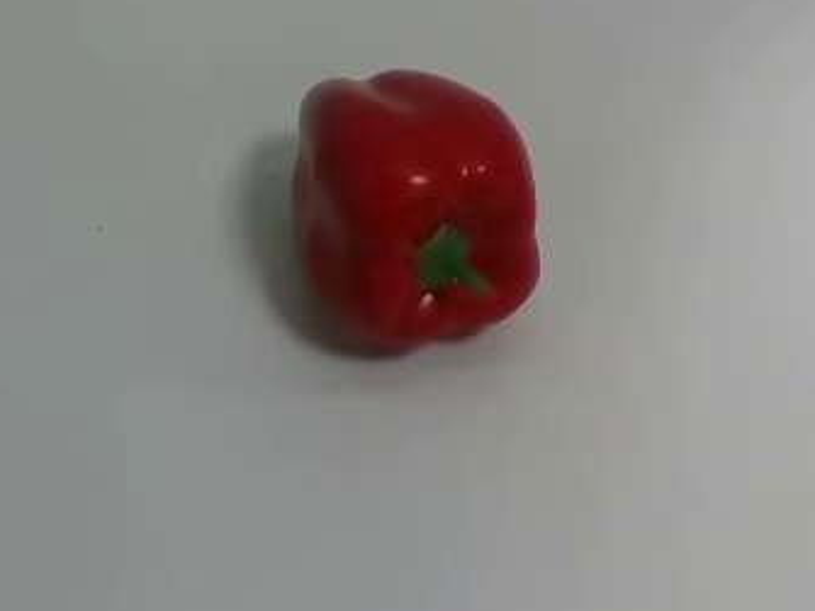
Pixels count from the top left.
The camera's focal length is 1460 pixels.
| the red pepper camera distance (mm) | 419 |
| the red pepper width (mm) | 72 |
